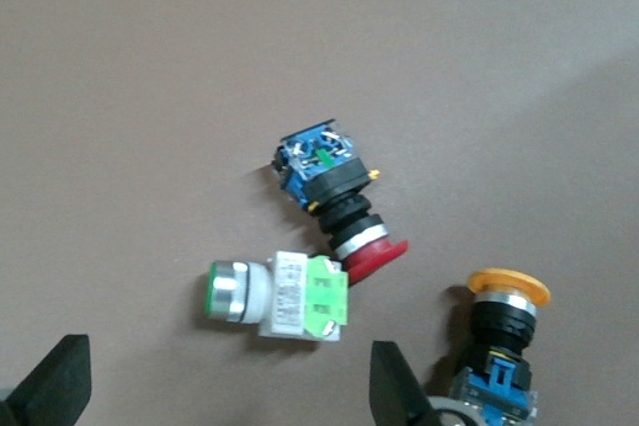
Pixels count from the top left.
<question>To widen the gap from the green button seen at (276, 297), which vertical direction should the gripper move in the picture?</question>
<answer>down</answer>
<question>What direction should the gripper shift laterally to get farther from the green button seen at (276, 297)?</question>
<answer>left</answer>
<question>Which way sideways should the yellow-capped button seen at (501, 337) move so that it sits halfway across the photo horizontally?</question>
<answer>left</answer>
